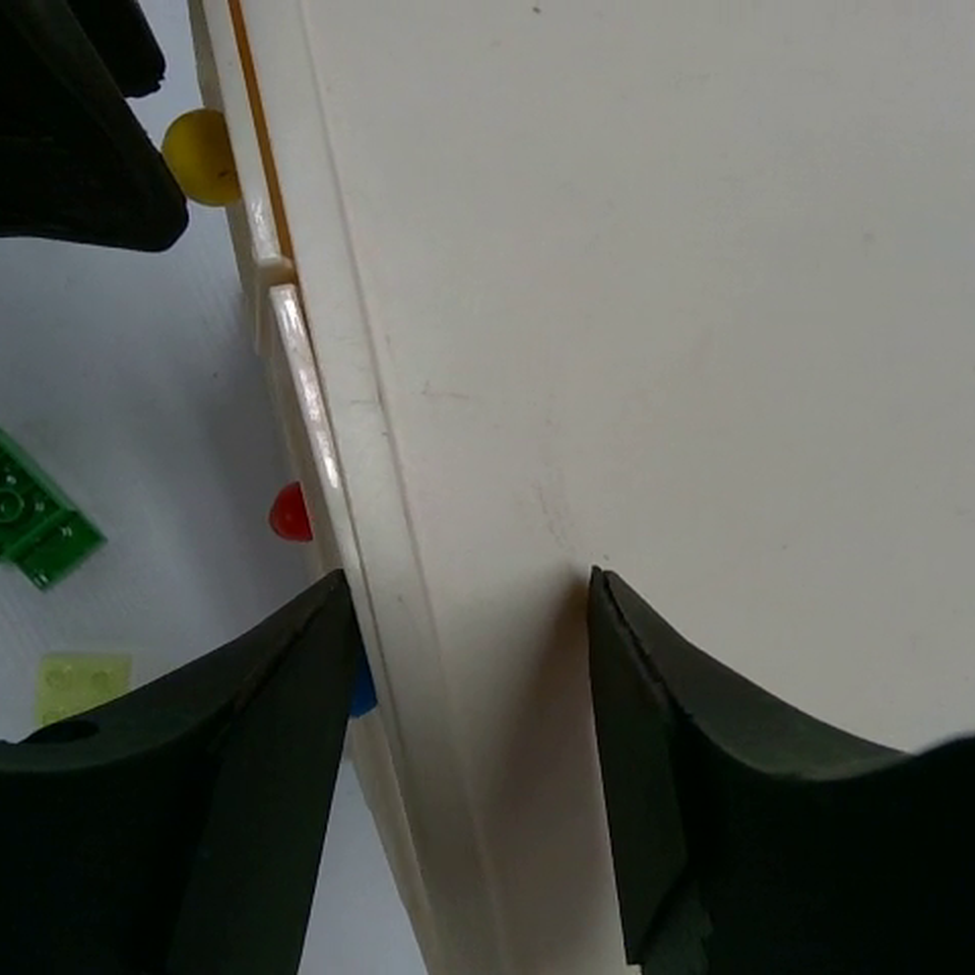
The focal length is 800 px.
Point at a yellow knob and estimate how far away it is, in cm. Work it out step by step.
Location: (196, 143)
Edge pixels: (188, 112), (208, 203)
Size in pixels = √((208 - 188)² + (203 - 112)²) = 93 px
Physical size ≈ 1.8 cm
Depth = focal length × physical size / size in pixels = 800 × 1.8 / 93 = 15.5 cm
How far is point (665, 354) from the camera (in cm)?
15.3
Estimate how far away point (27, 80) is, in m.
0.121
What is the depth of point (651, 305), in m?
0.153
